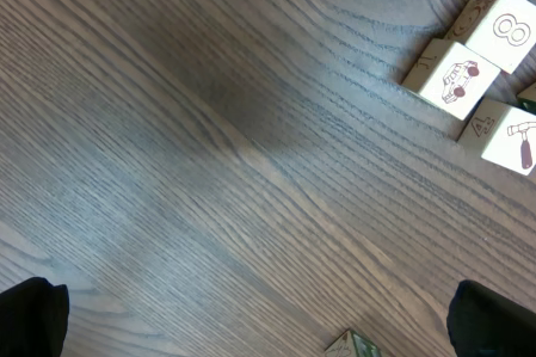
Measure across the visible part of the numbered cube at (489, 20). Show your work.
Actual size: about 3.7 cm
Edges: (467, 6), (530, 48)
Apparent size = sqrt((530 - 467)^2 + (48 - 6)^2) = 76 px
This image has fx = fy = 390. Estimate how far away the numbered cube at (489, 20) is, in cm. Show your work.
Depth = focal length * actual size / apparent size = 390 * 3.7 / 76 = 19.0 cm
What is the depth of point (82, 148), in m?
0.248
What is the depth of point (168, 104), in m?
0.236
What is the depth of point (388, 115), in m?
0.234
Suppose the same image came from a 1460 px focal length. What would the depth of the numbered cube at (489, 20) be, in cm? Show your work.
Depth = focal length * actual size / apparent size = 1460 * 3.7 / 76 = 71.1 cm
